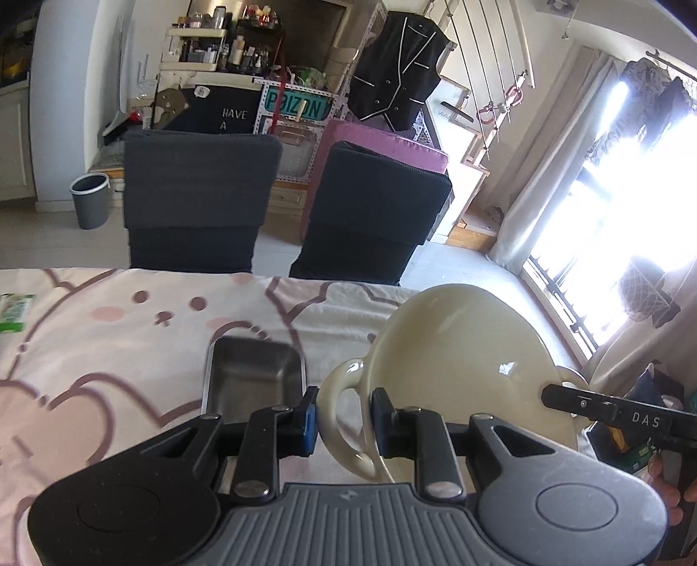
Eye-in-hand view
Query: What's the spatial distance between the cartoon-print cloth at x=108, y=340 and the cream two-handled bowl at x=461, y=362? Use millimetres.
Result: approx. 402 mm
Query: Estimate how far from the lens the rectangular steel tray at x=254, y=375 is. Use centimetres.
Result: approx. 37.2 cm
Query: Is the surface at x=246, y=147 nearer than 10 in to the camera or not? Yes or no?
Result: no
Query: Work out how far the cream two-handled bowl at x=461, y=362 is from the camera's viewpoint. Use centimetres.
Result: approx. 19.2 cm
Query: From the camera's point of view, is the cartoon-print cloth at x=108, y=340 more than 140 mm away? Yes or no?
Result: yes
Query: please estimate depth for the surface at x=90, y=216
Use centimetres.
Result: approx. 138.2 cm
